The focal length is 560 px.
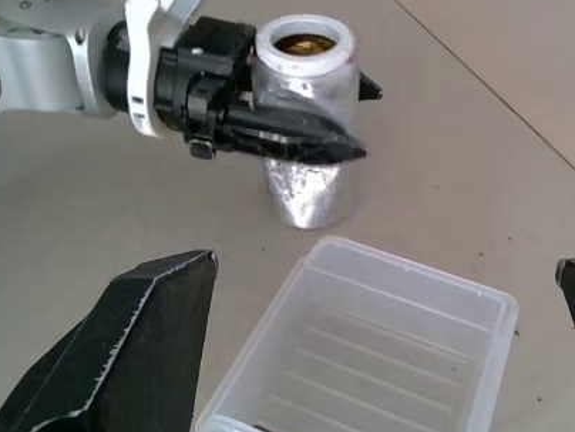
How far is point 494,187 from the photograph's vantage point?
34.7cm

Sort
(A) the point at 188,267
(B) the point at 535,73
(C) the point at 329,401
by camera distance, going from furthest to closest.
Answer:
(B) the point at 535,73
(C) the point at 329,401
(A) the point at 188,267

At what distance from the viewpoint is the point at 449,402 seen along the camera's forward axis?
25.2 cm

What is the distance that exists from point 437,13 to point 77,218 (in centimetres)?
35.7

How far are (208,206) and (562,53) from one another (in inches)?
12.81

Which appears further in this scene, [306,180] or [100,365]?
[306,180]

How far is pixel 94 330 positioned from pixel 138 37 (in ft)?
0.724

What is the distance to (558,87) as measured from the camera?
1.372ft

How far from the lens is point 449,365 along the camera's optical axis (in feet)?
0.869

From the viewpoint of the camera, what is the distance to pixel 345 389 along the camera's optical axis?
260 millimetres

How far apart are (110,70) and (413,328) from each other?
199mm

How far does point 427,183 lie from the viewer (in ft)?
1.156

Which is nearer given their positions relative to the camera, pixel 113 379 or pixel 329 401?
pixel 113 379

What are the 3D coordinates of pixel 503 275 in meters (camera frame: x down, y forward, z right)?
(0.033, 0.300, 0.119)

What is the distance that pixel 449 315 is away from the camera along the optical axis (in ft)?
0.930

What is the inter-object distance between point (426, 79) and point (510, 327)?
237mm

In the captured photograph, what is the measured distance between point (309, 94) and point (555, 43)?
12.02 inches

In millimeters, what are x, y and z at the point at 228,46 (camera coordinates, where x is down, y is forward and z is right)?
(-82, 276, -28)

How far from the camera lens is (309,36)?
0.289m

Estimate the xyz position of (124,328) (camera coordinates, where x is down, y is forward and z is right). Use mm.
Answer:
(13, 70, -19)

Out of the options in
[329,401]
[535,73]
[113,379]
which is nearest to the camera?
[113,379]

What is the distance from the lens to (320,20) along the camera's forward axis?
11.40 inches

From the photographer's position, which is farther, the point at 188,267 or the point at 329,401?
the point at 329,401
